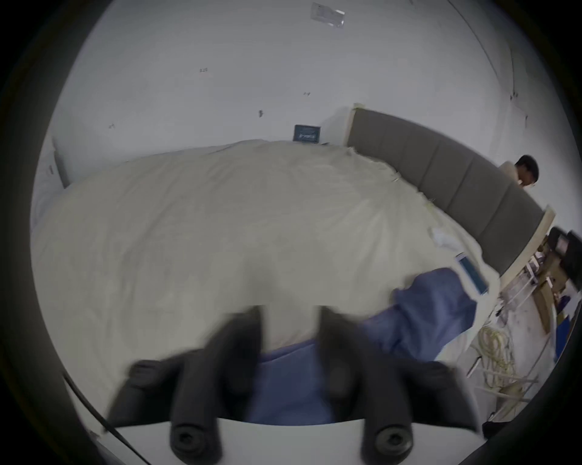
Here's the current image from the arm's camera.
From the camera's viewpoint, the farther of the point at (407, 213) and the point at (176, 257) is the point at (407, 213).
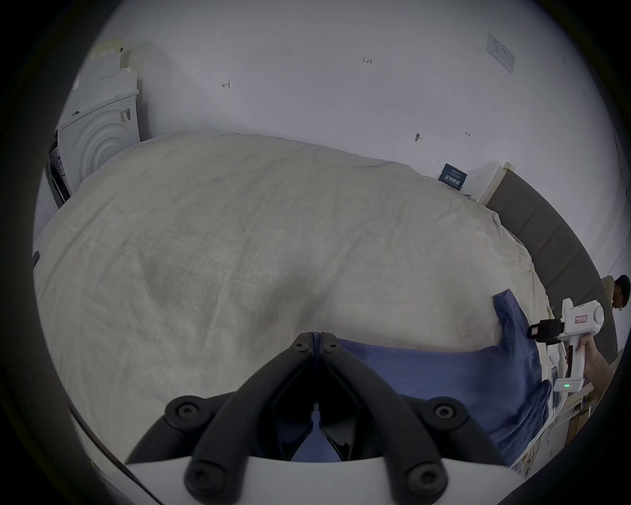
From the camera's viewpoint, the farther of the point at (412, 333) and the point at (239, 148) is the point at (239, 148).
